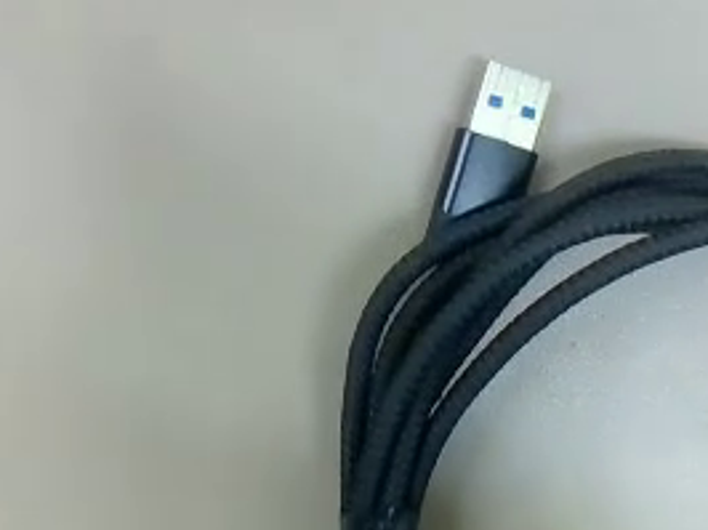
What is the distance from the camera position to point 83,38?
0.521 ft

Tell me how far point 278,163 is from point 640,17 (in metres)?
0.07

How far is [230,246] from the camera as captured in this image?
0.533ft

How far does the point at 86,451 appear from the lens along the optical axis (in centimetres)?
16.5

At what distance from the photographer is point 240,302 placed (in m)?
0.16

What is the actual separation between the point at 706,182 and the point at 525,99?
0.03 meters

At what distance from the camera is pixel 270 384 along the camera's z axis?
0.541 ft

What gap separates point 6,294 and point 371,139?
6.9 centimetres

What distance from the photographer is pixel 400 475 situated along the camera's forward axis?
0.501 feet

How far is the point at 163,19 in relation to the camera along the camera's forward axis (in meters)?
0.16

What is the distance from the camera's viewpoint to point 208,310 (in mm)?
163

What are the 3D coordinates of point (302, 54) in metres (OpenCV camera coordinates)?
(-0.009, -0.036, 0.160)

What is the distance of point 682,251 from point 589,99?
0.03 m

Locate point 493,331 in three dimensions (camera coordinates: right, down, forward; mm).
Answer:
(24, 11, 162)

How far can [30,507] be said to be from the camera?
0.542ft

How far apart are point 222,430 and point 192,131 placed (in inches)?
2.03

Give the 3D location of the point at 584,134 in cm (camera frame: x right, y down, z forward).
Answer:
(3.9, -2.3, 16.3)

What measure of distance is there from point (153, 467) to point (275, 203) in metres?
0.05
